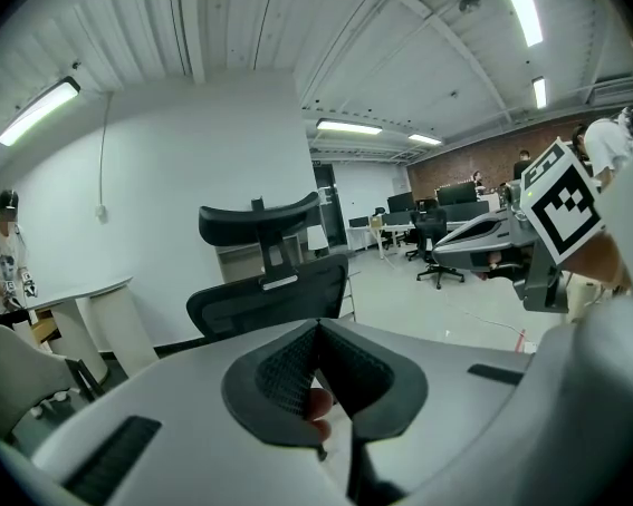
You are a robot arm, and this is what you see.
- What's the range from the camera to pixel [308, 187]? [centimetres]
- Looks like 145.2 centimetres.
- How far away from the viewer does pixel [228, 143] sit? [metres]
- Roughly 1.142 metres from the viewpoint.
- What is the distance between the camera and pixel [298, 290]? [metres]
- Roughly 0.496 metres.
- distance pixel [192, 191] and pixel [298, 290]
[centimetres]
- Somewhere around 122.3 centimetres.
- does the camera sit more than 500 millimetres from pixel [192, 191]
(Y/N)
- Y.
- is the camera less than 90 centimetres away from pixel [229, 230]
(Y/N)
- Y.
